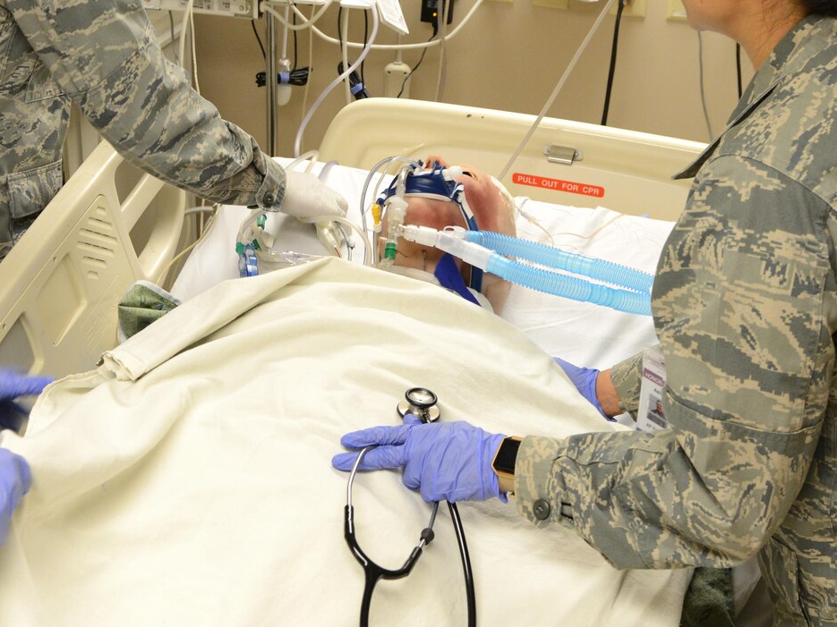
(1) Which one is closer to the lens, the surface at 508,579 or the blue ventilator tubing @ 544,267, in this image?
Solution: The surface at 508,579, I think.
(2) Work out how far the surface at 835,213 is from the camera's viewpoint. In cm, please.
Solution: Depth: 135.0 centimetres.
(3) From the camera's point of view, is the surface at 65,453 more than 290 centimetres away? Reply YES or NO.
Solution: NO.
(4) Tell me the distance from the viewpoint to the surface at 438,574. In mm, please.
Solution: It's about 1592 millimetres away.
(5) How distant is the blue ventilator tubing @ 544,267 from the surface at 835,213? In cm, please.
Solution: Estimated: 82.8 centimetres.
